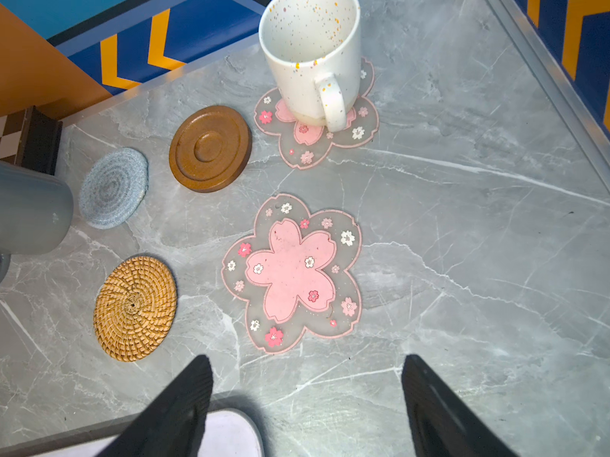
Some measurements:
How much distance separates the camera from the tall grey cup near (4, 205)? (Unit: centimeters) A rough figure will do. 22 centimeters
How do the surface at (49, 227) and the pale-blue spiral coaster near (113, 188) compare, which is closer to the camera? The surface at (49, 227)
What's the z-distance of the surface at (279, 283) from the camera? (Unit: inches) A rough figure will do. 11 inches
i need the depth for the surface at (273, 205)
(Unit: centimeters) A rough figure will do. 29 centimeters
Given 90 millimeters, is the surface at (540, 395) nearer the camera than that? No
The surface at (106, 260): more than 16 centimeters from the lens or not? Yes
